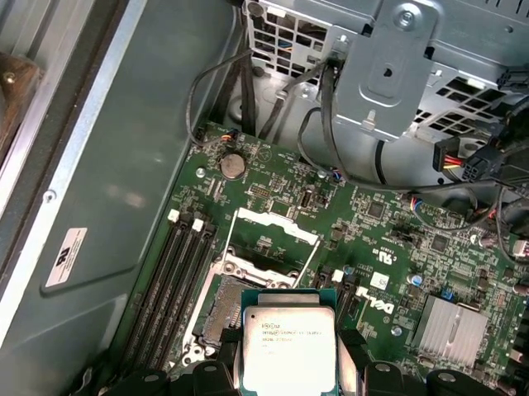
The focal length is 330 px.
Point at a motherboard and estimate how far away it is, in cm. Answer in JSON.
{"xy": [254, 220], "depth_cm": 27.0}
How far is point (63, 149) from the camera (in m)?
0.124
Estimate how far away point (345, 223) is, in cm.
26.9
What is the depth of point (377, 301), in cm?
26.4
